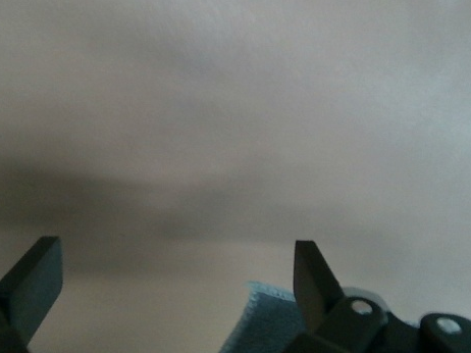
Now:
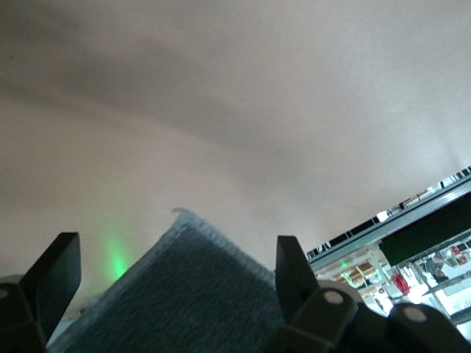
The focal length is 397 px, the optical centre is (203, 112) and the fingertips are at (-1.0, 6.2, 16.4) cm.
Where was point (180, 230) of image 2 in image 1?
[255, 299]
